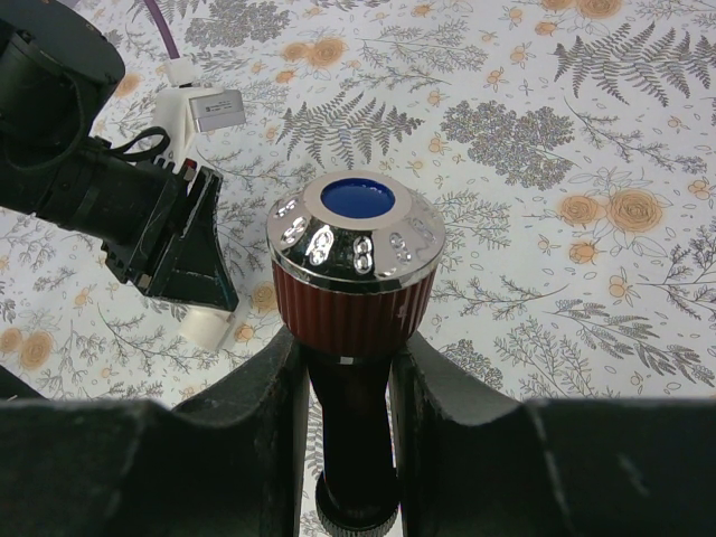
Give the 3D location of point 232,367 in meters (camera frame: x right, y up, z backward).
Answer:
(-0.109, -0.086, -0.386)

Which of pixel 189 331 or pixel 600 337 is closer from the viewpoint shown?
pixel 600 337

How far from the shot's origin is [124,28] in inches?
24.78

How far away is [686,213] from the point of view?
1.121 feet

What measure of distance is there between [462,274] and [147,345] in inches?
11.84

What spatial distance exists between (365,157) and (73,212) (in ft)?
0.856

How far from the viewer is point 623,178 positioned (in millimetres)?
365

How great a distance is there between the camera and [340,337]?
0.314ft

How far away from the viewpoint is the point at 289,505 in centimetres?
8.5

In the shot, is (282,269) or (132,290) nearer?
(282,269)

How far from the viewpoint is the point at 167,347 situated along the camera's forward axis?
0.410 meters

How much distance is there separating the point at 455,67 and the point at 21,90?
1.245ft

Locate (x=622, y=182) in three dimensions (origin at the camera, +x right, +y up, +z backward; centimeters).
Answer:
(22.3, 7.3, -36.3)

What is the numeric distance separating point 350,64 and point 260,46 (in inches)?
5.19

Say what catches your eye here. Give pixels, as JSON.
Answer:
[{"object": "water faucet", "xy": [356, 263]}]

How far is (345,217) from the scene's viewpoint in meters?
0.089

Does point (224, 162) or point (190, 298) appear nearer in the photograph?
point (190, 298)

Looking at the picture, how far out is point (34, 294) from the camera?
18.74 inches
